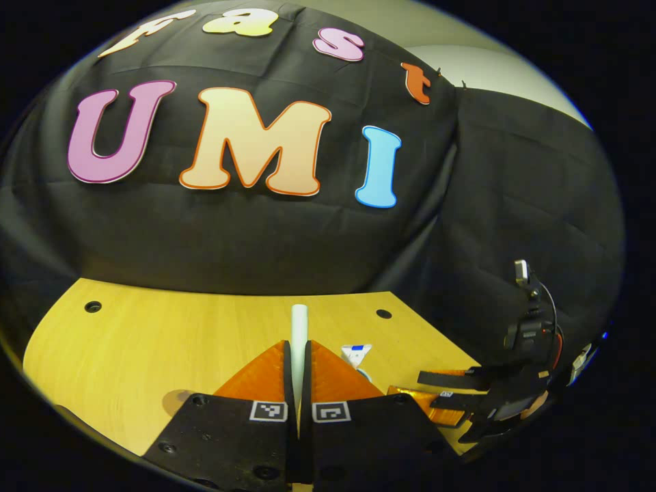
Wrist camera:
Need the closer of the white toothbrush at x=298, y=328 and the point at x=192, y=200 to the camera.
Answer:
white toothbrush at x=298, y=328
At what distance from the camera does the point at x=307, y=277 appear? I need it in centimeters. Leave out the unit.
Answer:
67.8
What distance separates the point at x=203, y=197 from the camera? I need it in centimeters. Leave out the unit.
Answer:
43.3
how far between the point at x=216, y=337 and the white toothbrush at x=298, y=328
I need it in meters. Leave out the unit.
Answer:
0.378
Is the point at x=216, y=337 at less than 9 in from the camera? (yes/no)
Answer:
No.
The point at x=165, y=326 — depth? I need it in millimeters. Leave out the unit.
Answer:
344
